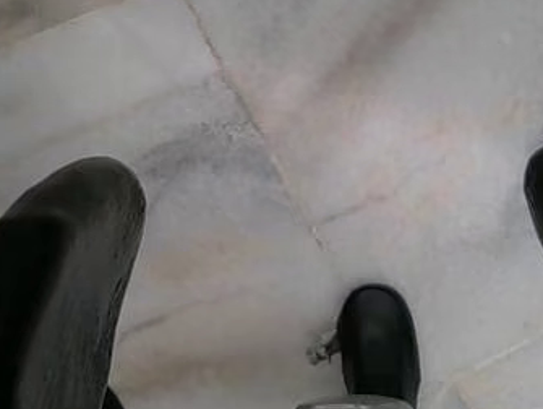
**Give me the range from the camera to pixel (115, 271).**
3.5 inches

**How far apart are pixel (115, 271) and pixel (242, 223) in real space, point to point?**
22.0 inches

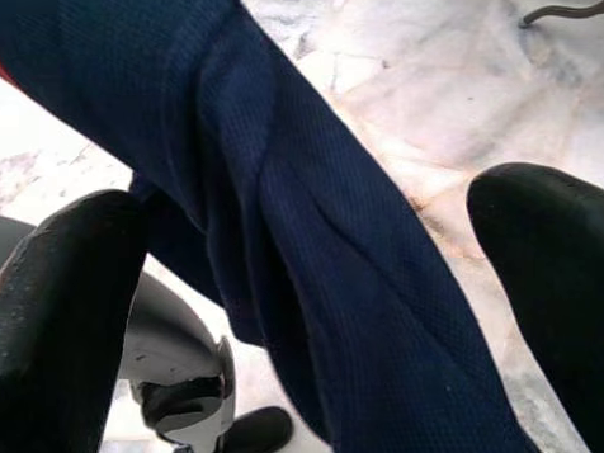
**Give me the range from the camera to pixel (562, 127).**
38.7 inches

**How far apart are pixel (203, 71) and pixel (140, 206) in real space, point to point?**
1.0 inches

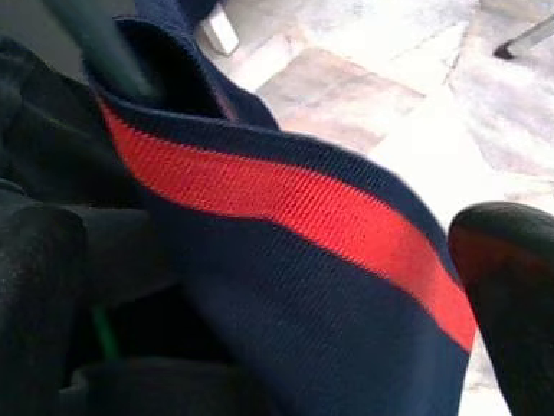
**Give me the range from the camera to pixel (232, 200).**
3.5 inches

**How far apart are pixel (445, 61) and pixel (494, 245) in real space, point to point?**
35.6 inches

